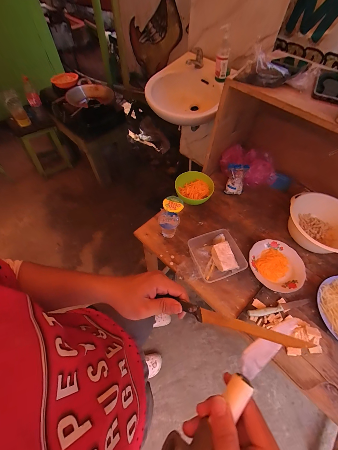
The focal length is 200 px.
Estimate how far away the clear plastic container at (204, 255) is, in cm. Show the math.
Edge pixels: (206, 233), (226, 278)
Real span: about 16.7 cm
Apparent span = sqrt((226 - 206)^2 + (278 - 233)^2) = 49 px
Distance from the camera = focal length * real span / apparent span = 200 * 16.7 / 49 = 68.2 cm
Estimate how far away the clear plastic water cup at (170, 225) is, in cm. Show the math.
Edge pixels: (168, 211), (168, 238)
Real span: about 9.4 cm
Apparent span = 238 - 211 = 27 px
Distance from the camera = focal length * real span / apparent span = 200 * 9.4 / 27 = 69.6 cm
